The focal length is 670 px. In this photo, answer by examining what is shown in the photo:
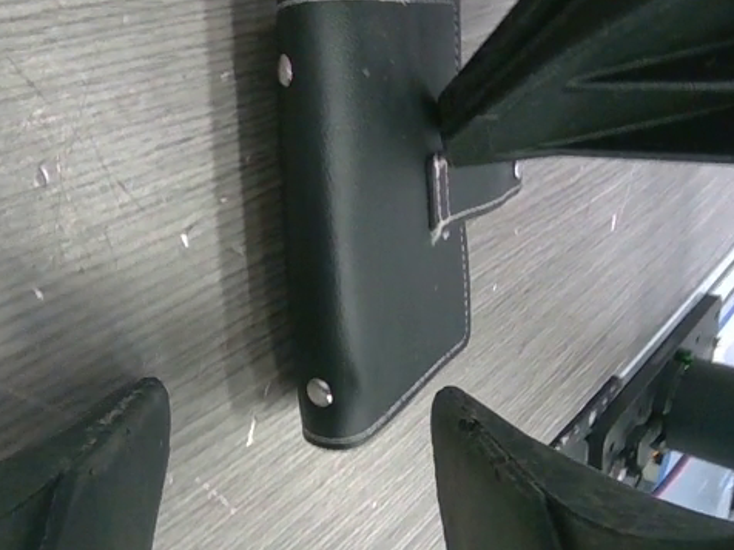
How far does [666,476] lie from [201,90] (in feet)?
1.60

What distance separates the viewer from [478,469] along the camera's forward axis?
0.10 m

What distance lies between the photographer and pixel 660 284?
42.0 cm

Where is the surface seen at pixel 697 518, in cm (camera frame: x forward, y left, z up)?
(7.4, -3.6, -2.7)

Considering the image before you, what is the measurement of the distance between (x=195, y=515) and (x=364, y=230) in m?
0.08

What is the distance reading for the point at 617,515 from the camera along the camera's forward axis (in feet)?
0.24

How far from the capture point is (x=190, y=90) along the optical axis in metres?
0.14

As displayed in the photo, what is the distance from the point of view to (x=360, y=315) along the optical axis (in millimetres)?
159

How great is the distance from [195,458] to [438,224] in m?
0.09

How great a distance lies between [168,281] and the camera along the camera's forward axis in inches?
5.68

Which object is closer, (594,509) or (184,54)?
(594,509)

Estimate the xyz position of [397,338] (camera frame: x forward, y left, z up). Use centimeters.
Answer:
(17.4, -0.7, -1.7)

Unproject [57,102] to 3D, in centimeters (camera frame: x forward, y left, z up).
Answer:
(11.9, 5.7, 3.2)

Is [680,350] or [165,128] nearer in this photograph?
[165,128]

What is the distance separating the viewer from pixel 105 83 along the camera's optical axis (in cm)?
12.5

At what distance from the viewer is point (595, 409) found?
0.38 m

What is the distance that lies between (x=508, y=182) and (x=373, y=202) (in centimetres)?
7.7

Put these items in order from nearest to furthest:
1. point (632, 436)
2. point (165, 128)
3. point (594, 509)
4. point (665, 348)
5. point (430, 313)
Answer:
point (594, 509), point (165, 128), point (430, 313), point (632, 436), point (665, 348)

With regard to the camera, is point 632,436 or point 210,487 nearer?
point 210,487

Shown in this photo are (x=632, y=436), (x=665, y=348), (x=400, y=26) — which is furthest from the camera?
(x=665, y=348)

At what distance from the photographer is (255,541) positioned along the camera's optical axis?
18.2cm

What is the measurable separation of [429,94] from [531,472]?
111 mm

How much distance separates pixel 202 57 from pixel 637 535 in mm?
121
